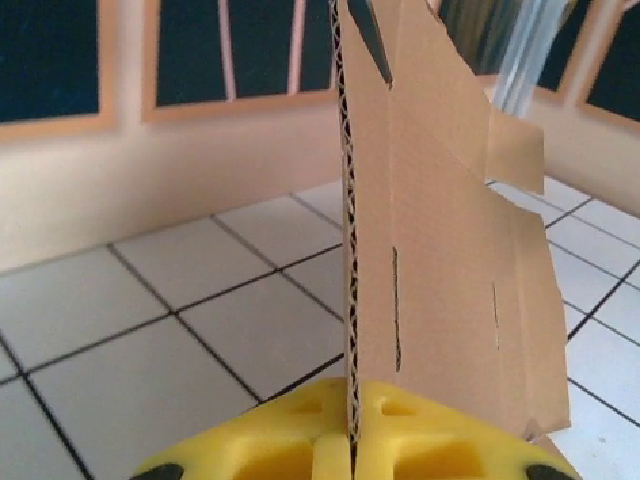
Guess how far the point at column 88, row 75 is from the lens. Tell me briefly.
Depth: 0.360 m.
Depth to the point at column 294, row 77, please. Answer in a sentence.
The depth is 0.496 m.
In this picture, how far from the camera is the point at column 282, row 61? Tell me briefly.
Approximately 0.475 m.
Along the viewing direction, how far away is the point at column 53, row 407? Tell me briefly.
Close to 0.306 m.
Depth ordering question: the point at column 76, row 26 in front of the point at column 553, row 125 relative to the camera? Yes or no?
Yes.
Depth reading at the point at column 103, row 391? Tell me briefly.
Roughly 0.322 m.
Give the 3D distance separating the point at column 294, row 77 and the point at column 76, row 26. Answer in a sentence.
It comes to 0.205 m.
